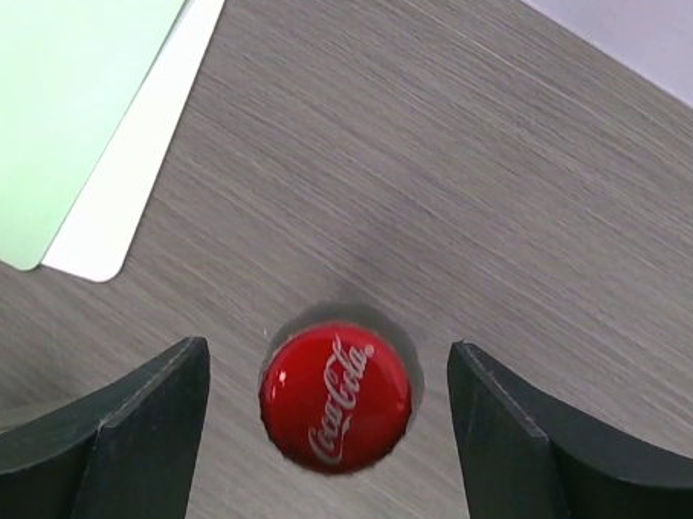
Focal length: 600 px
Q: Side offset from my fingertips to the red cap? Tell me briefly.
A: That's 2 mm right.
Q: How far into the scene is the red cap, counting from the camera? Tell me briefly.
A: Somewhere near 103 mm.
